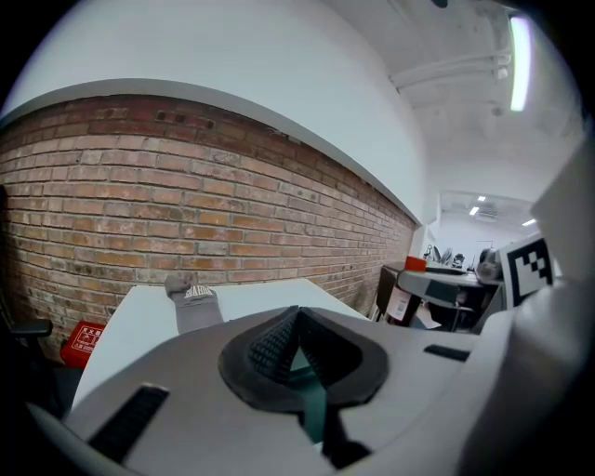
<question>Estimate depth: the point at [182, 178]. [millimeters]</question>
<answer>About 387 mm from the camera.</answer>
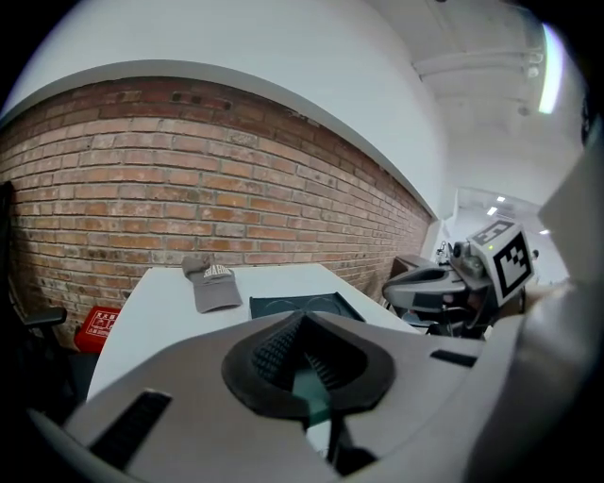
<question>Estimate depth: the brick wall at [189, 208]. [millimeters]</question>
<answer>About 416 mm from the camera.</answer>
